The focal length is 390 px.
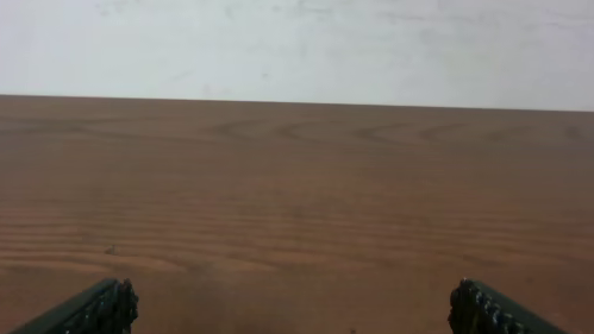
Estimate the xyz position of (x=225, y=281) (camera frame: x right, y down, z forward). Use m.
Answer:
(-0.056, 0.090, 0.306)

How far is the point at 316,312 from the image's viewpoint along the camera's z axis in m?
0.287

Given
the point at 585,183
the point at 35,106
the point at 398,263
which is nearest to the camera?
the point at 398,263

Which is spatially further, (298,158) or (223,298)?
(298,158)

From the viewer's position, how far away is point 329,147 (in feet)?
1.639

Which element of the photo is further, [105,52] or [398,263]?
[105,52]

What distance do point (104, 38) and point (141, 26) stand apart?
0.184 feet

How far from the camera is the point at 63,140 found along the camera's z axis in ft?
1.542

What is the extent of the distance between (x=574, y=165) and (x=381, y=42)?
313 millimetres

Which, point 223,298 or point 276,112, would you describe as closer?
point 223,298

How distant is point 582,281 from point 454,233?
0.358 ft

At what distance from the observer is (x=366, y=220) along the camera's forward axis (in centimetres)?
38.2

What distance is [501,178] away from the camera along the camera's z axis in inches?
18.36

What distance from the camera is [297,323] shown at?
0.278m

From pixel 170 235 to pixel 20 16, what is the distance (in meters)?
0.407

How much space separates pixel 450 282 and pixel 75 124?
0.485 m

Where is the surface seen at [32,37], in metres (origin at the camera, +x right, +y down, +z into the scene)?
(-0.366, -0.180, 0.527)

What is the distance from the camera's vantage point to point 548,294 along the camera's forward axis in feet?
1.040

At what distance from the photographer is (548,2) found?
581 mm

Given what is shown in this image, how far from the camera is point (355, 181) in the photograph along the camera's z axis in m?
0.439

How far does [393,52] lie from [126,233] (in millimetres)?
456

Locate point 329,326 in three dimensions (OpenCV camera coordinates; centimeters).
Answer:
(2.3, 11.5, 27.8)

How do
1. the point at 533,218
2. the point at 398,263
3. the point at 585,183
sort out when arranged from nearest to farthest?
the point at 398,263 → the point at 533,218 → the point at 585,183
